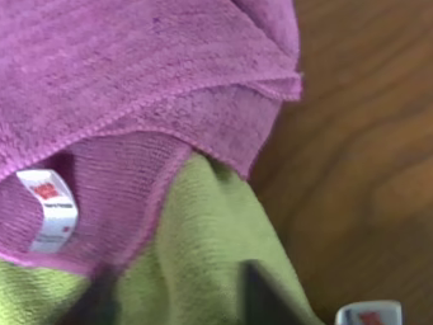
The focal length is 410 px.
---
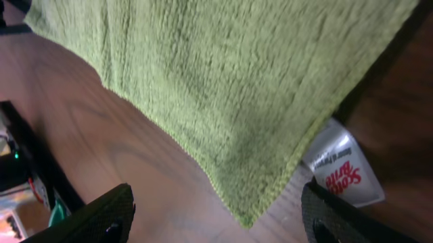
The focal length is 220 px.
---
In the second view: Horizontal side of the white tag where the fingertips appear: left
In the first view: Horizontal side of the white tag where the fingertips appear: right
